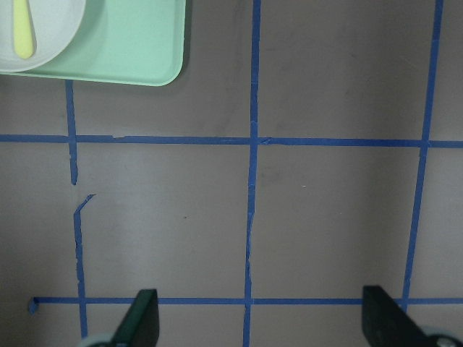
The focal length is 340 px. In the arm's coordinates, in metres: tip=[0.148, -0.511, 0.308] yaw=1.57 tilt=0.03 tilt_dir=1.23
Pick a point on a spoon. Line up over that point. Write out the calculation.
Spoon: pixel (23, 39)
Where the gripper would land: (237, 191)
Error right in the picture ~ -0.264 m
Error up in the picture ~ 0.202 m
Picture right, in the arm's axes = (cos(yaw), sin(yaw)) = (cos(1.57), sin(1.57)) = (0.001, 1.000)
Picture up, in the arm's axes = (-sin(yaw), cos(yaw)) = (-1.000, 0.001)
Move = error right * picture right + error up * picture up = -0.264 * (0.001, 1.000) + 0.202 * (-1.000, 0.001) = (-0.202, -0.264) m
Target = tip + move = (0.148, -0.511) + (-0.202, -0.264) = (-0.054, -0.775) m
Length of the move = sqrt((-0.202)**2 + (-0.264)**2) = 0.332 m
Lined up already (within 0.02 m)? 0.332 >= 0.02, so no
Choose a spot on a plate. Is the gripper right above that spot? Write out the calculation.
Plate: pixel (56, 18)
Where the gripper would land: (237, 191)
Error right in the picture ~ -0.221 m
Error up in the picture ~ 0.227 m
Picture right, in the arm's axes = (cos(yaw), sin(yaw)) = (cos(1.57), sin(1.57)) = (0.001, 1.000)
Picture up, in the arm's axes = (-sin(yaw), cos(yaw)) = (-1.000, 0.001)
Move = error right * picture right + error up * picture up = -0.221 * (0.001, 1.000) + 0.227 * (-1.000, 0.001) = (-0.227, -0.221) m
Target = tip + move = (0.148, -0.511) + (-0.227, -0.221) = (-0.079, -0.732) m
Length of the move = sqrt((-0.227)**2 + (-0.221)**2) = 0.317 m
Lined up (within 0.02 m)? 0.317 >= 0.02, so no
